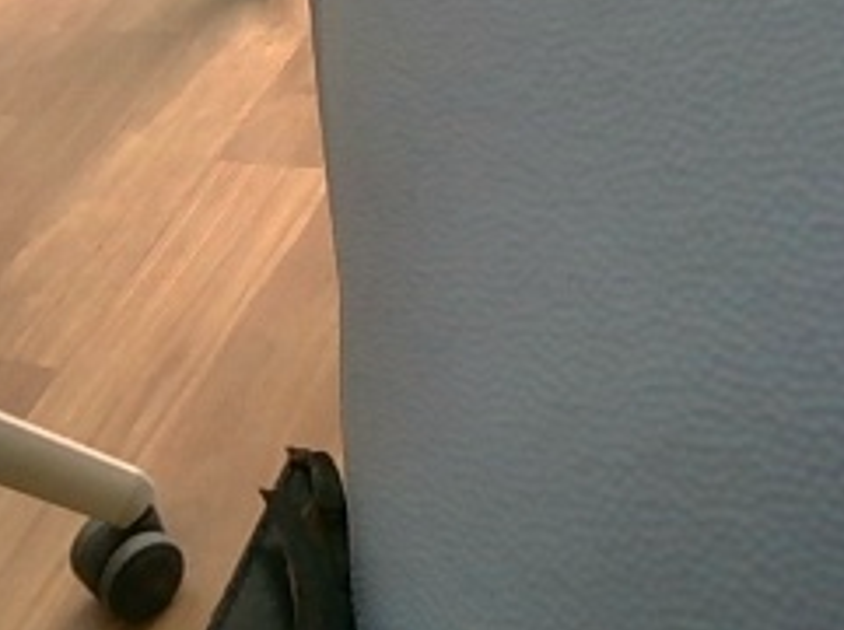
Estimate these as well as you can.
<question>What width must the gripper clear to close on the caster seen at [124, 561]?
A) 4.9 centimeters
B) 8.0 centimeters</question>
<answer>A</answer>
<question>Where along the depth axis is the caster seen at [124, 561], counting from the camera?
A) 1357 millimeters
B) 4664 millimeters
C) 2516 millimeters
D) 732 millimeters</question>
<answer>D</answer>
